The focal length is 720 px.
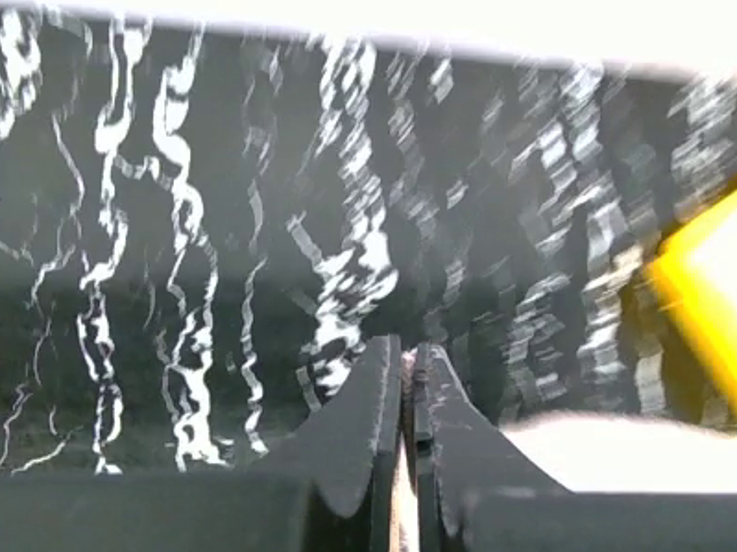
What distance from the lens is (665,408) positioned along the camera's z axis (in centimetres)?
57.3

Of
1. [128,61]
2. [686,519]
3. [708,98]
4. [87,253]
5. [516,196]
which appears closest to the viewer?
[686,519]

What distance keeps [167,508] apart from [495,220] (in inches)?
21.83

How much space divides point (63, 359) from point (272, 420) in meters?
0.142

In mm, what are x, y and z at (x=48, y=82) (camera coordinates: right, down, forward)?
(-227, -138, 526)

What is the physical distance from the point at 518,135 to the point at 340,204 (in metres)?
0.168

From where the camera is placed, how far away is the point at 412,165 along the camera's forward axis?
0.574 m

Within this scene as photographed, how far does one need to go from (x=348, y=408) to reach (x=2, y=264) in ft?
1.485

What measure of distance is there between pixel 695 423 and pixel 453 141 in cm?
30.7

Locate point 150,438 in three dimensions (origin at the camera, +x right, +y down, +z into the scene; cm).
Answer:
(-14.3, 10.7, 48.5)

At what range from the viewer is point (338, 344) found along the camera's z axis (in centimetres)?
52.7

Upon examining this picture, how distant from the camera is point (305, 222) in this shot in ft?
1.782

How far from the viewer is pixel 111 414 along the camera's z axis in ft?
1.585

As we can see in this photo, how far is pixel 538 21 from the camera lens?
1.887 ft

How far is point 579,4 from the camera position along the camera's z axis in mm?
553

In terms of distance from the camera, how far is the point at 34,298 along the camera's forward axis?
49.0 cm

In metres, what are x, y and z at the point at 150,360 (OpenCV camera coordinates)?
(-0.146, 0.057, 0.496)

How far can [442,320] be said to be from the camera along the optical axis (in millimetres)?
549

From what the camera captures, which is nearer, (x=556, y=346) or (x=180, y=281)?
(x=180, y=281)

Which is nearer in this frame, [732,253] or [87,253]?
[87,253]

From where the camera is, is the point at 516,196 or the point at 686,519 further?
the point at 516,196

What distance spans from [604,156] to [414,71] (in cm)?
18.2

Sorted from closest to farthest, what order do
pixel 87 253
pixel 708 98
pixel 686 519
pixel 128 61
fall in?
pixel 686 519 → pixel 87 253 → pixel 128 61 → pixel 708 98
